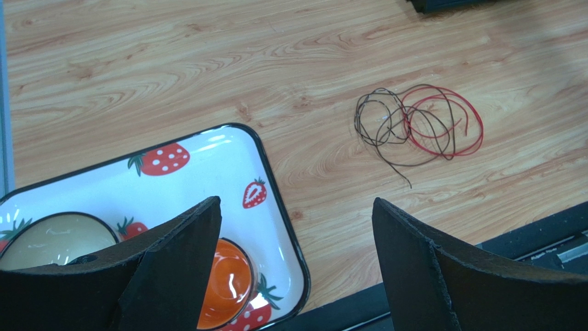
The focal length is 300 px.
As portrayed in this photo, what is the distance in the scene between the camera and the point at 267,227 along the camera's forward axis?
0.388m

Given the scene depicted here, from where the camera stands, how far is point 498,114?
0.457 metres

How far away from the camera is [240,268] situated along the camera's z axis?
293 mm

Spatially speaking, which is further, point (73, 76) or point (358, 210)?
point (73, 76)

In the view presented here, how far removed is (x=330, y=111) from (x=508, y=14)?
0.380 meters

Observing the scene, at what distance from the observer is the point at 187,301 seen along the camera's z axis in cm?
10.3

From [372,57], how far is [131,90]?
1.247ft

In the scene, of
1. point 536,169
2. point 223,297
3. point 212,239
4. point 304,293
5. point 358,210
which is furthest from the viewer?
point 536,169

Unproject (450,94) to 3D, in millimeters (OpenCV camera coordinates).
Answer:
(235, -114, 458)

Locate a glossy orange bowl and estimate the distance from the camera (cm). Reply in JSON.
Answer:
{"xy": [224, 286], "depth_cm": 29.0}

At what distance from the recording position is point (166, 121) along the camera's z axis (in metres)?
0.434

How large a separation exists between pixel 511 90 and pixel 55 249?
2.158 ft

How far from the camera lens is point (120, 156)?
401 mm

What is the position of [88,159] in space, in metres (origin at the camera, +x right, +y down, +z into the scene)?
(-0.293, -0.012, 0.413)

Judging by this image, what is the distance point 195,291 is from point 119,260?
48mm

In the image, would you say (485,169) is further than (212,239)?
Yes

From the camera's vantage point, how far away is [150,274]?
0.254ft

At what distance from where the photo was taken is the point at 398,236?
0.109m

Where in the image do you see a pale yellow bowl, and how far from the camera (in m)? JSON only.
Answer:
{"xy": [55, 237], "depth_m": 0.319}
